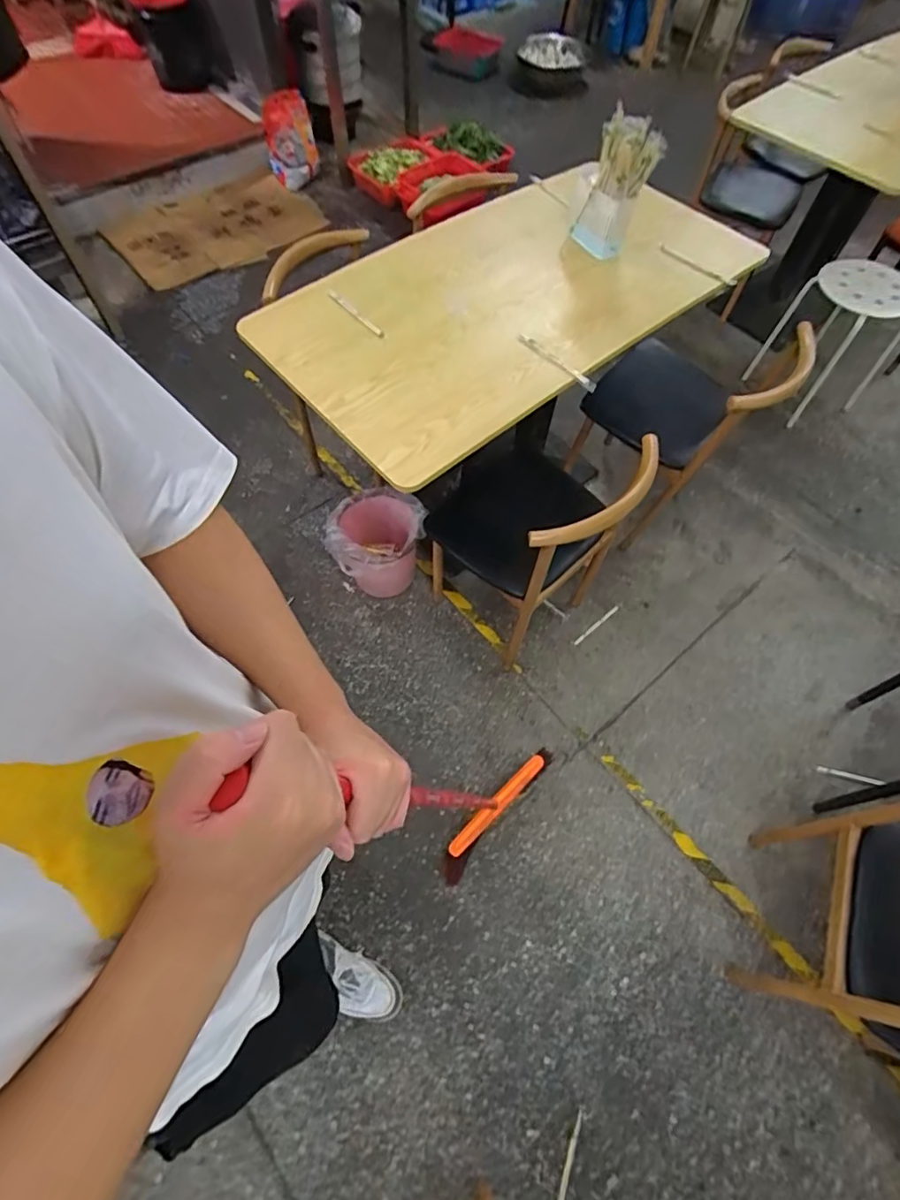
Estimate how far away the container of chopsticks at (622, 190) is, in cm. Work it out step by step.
Edge pixels: (649, 116), (586, 252)
Actual size ≈ 32.8 cm
Size in the image = √((649 - 586)² + (252 - 116)²) = 150 px
Focal length ≈ 540 px
Depth = focal length × actual size / size in the image = 540 × 32.8 / 150 = 118.1 cm
